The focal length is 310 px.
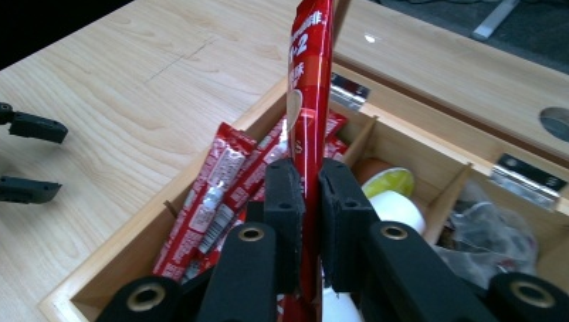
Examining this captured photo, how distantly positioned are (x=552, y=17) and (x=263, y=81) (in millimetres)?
1900

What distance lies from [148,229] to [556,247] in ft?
0.830

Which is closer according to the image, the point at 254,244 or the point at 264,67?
the point at 254,244

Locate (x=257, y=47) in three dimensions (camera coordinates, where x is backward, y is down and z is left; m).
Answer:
(-0.385, -0.142, 0.034)

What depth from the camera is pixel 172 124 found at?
0.315 metres

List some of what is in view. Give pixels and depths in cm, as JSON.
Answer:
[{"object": "wooden box", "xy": [156, 226], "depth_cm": 18.4}]

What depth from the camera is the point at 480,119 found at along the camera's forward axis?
206 millimetres

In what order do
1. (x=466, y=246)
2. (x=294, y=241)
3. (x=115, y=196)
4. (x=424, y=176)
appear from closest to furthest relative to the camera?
(x=294, y=241)
(x=466, y=246)
(x=424, y=176)
(x=115, y=196)

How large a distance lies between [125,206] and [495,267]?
0.274 metres

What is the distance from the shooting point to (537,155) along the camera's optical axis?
0.636 feet

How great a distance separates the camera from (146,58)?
1.219 ft

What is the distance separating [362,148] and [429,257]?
0.565ft

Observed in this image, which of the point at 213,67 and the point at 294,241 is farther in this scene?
the point at 213,67

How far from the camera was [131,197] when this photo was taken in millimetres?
268

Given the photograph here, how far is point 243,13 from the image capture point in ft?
1.398

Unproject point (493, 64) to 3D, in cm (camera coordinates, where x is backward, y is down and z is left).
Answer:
(-37.4, -11.6, -25.2)

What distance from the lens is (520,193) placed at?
7.70 inches

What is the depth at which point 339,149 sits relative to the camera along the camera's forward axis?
0.239 m
